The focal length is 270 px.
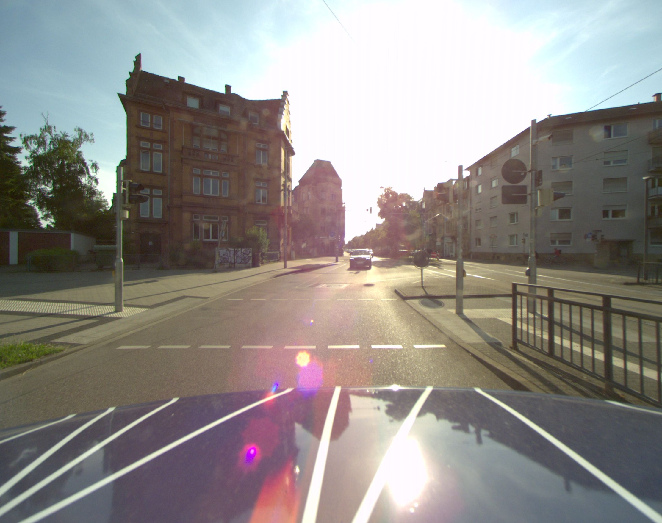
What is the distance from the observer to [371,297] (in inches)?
397

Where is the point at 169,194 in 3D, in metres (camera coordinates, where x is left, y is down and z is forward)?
(12.90, -5.37, 21.89)

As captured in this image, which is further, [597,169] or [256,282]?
[597,169]

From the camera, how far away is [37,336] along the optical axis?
17.7 feet

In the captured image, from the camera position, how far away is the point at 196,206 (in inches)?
849

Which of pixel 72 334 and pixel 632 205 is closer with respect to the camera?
pixel 72 334

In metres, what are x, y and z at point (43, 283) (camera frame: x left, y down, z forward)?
(12.43, 0.94, 12.13)

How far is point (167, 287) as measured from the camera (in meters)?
11.0

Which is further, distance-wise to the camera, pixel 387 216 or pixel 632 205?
pixel 387 216

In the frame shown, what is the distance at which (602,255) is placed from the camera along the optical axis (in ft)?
93.4

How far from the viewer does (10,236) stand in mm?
18163

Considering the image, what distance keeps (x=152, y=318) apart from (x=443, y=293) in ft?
29.5

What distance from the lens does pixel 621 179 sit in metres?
27.5

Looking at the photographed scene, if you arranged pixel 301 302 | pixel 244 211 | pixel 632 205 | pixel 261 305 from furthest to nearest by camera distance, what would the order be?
pixel 632 205 > pixel 244 211 > pixel 301 302 > pixel 261 305

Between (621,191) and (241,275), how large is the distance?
3885 centimetres

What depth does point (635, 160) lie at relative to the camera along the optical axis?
27.0 m

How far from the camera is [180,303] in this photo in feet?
28.2

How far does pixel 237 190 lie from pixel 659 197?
133 ft

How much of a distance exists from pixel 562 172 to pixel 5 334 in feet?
137

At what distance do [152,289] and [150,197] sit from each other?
14805 millimetres

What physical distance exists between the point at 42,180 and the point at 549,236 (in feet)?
185

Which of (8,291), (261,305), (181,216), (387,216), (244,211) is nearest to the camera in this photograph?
(261,305)

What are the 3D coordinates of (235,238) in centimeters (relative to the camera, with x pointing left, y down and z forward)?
(807, -201, 2320)
